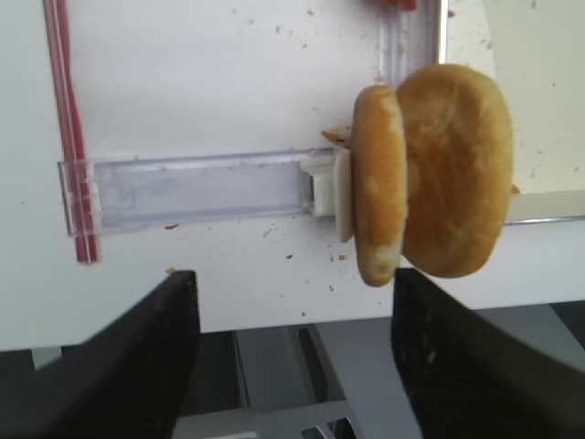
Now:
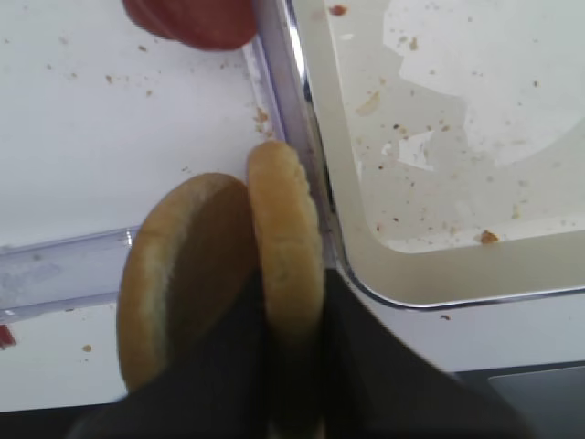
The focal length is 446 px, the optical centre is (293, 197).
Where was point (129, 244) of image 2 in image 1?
[249, 167]
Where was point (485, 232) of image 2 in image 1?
[515, 185]
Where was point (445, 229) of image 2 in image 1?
hidden
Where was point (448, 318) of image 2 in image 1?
hidden
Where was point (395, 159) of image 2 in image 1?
hidden
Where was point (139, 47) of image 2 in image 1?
[308, 10]
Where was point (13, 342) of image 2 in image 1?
[98, 259]
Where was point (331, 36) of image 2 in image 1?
[440, 28]
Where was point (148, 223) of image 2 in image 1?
[372, 91]
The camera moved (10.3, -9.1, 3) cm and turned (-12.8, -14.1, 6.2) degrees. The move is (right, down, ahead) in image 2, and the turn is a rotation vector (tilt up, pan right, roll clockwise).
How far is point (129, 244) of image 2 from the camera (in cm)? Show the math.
Match in image 1: (249, 167)
Lens distortion: small
Without the rotation = (249, 167) rotated by (12.8, 14.1, -6.2) degrees = (351, 62)
Disparity in x = 351 - 129 = 222 px
Pixels from centre = 351 - 293 = 58 px
Depth = (focal length * move right - pixels from centre * move ahead) / disparity = (446 * 10.3 - 58 * 3) / 222 = (4593.8 - 174) / 222 = 4419.8 / 222 = 19.9 cm
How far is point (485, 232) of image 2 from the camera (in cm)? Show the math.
Match in image 1: (515, 185)
Lens distortion: small
Without the rotation = (515, 185) rotated by (12.8, 14.1, -6.2) degrees = (680, 34)
Disparity in y = 34 - 232 = -198 px
Pixels from centre = 34 - 197 = -163 px
Depth = (focal length * move down - pixels from centre * move ahead) / disparity = (446 * (-9.1) - (-163) * 3) / (-198) = (-4058.6 - (-489)) / (-198) = -3569.6 / (-198) = 18.0 cm
